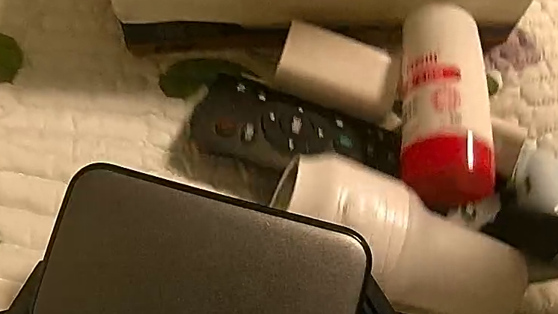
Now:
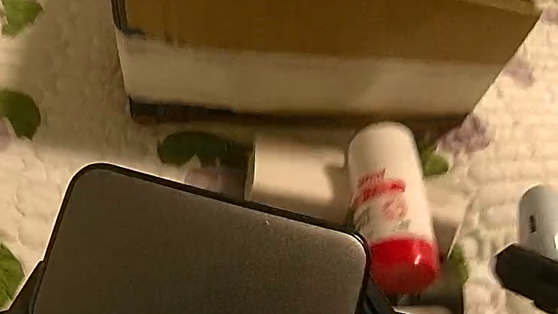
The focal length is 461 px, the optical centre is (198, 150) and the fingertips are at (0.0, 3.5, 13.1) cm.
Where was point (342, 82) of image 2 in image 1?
out of view
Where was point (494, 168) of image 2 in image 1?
[548, 86]
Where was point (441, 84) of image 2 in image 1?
out of view
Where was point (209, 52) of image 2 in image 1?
out of view
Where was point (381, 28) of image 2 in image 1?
out of view
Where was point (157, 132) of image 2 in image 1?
[158, 61]
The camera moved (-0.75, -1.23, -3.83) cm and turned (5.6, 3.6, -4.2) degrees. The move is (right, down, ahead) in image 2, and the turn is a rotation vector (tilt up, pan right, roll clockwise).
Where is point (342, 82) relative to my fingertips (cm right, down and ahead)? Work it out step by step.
Match in image 1: out of view, so can't triangulate
Depth by eye ≈ 21.9 cm
Right of the camera ≈ 7.1 cm
Down from the camera ≈ -3.4 cm
From the fingertips = (right, down, depth) - fingertips = (7.1, -3.4, 21.9) - (0.0, 3.5, 13.1) = (7.1, -6.9, 8.8) cm
Between the fingers? no
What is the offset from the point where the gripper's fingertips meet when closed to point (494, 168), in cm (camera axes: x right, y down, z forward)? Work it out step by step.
Match in image 1: (548, 86)
Lens distortion: too large to triangulate
Depth by eye ≈ 24.7 cm
Right of the camera ≈ 18.7 cm
Down from the camera ≈ 1.1 cm
From the fingertips = (right, down, depth) - fingertips = (18.7, 1.1, 24.7) - (0.0, 3.5, 13.1) = (18.7, -2.4, 11.6) cm
Between the fingers? no
